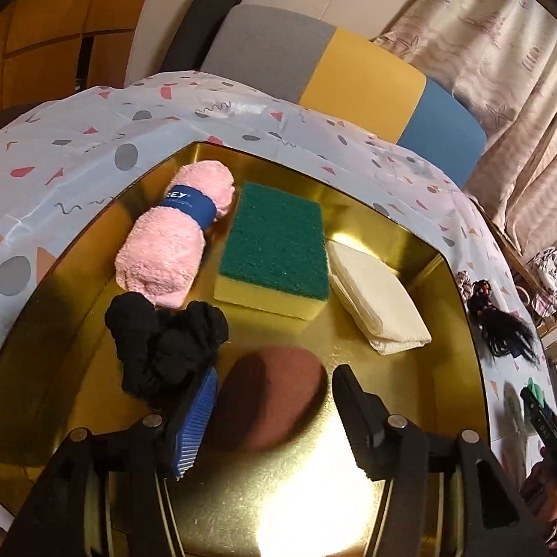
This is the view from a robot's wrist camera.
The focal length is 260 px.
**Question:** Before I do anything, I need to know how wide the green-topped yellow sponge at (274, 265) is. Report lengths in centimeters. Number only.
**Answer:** 6.8

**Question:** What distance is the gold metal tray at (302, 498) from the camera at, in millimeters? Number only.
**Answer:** 117

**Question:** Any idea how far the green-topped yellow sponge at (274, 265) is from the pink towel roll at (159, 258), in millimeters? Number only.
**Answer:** 68

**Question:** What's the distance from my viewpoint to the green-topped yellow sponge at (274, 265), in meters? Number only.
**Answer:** 0.159

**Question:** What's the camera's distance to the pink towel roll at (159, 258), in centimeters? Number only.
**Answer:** 13.2

